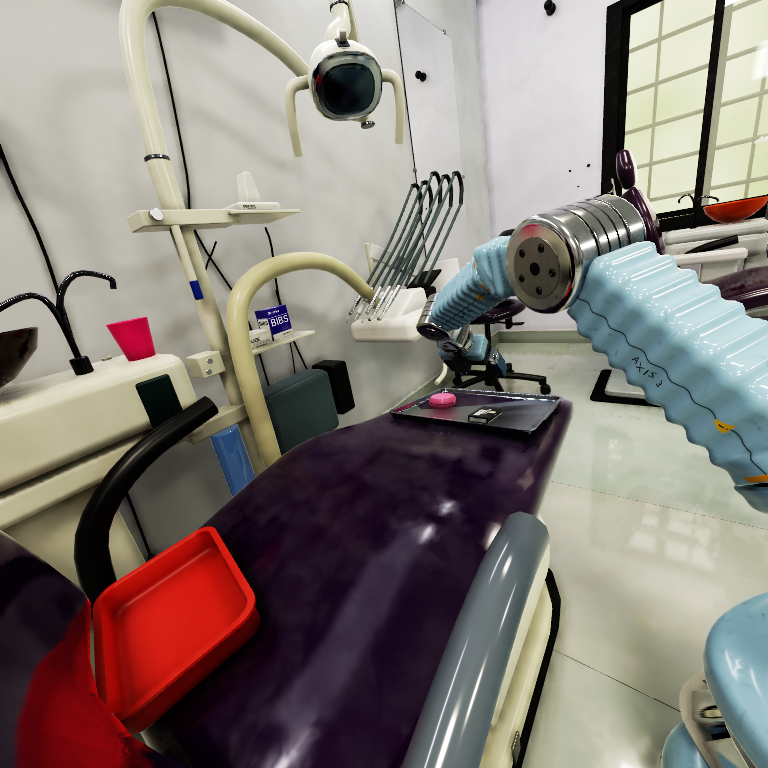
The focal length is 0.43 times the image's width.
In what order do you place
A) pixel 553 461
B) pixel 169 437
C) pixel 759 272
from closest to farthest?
pixel 169 437 → pixel 553 461 → pixel 759 272

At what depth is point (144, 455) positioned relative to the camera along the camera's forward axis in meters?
0.568

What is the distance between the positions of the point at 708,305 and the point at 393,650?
431 mm

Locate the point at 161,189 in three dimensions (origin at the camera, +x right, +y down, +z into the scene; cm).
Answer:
(-45.7, -40.0, 72.6)

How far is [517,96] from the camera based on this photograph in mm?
2394

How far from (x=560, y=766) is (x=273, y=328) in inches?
45.09

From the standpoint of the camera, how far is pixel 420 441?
0.738 metres

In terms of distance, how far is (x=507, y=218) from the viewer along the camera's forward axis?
2707mm

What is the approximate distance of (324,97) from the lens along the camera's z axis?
2.427 ft

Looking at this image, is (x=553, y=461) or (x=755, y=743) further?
(x=553, y=461)

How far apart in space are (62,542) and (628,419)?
1.939 metres

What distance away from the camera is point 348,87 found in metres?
0.735

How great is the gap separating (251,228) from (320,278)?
0.332m

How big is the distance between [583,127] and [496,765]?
3.019 metres

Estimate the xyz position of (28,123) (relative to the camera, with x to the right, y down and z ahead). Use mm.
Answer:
(-777, -569, 772)

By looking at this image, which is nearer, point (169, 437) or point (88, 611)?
point (88, 611)

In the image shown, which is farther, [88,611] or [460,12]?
[460,12]

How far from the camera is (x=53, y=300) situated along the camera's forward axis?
82.5cm

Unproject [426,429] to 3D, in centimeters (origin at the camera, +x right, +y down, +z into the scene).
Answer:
(9.9, 10.6, 82.5)

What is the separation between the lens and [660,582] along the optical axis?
2.901 ft

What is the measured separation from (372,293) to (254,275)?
54.1 cm

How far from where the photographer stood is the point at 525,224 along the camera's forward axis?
340mm

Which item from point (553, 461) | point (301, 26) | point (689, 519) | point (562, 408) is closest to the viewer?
point (553, 461)
